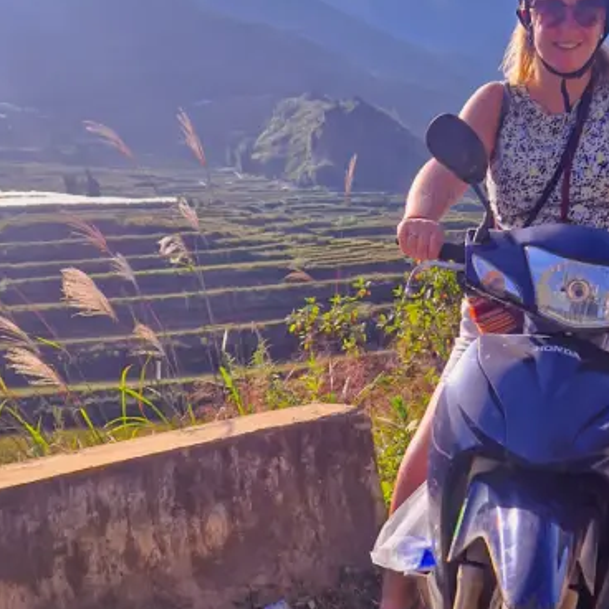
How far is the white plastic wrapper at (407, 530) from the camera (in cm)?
231.4
